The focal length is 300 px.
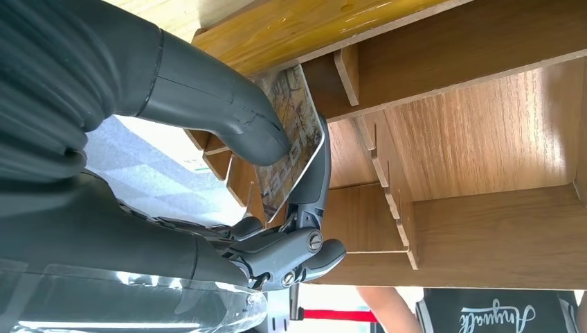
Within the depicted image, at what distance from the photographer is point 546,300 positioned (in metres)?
0.724

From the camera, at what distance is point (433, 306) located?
31.71 inches

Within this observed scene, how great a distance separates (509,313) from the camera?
73.7cm

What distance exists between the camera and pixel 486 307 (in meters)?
0.757

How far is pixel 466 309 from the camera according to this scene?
0.772 metres

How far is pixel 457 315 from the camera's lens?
0.774 m

